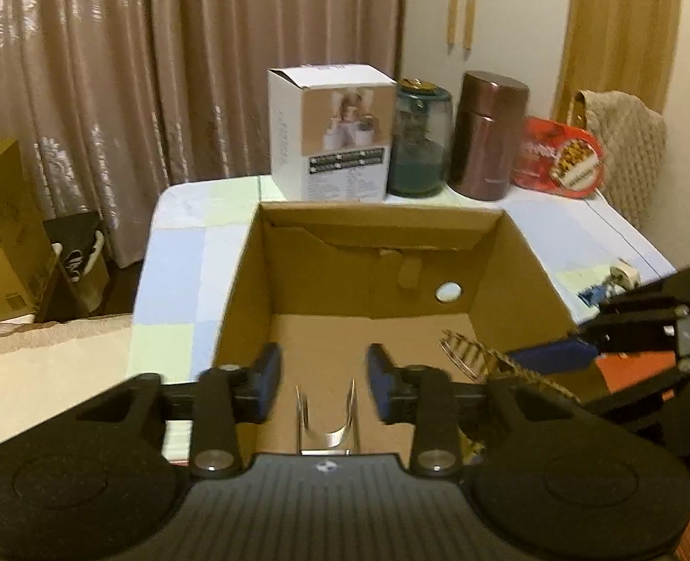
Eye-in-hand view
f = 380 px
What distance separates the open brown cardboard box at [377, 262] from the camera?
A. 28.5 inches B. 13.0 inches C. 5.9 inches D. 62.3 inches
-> B
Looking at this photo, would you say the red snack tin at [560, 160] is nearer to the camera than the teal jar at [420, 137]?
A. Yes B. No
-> B
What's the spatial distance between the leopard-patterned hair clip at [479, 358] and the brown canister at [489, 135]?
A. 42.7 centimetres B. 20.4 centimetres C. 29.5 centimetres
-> A
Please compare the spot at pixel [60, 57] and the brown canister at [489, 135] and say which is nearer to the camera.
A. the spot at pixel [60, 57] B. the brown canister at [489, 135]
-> B
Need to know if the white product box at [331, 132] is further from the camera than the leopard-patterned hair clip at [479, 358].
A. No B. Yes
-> B
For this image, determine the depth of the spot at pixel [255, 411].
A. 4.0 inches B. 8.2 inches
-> A
